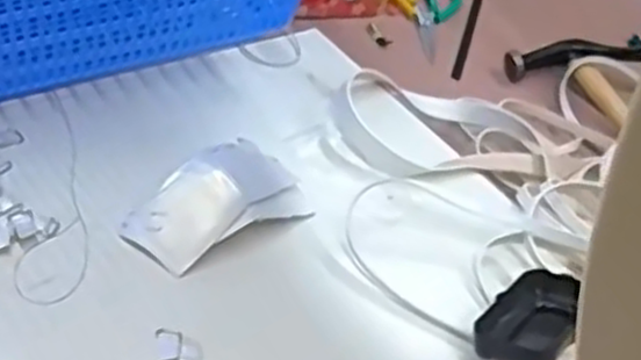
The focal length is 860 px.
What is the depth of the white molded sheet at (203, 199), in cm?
59.7
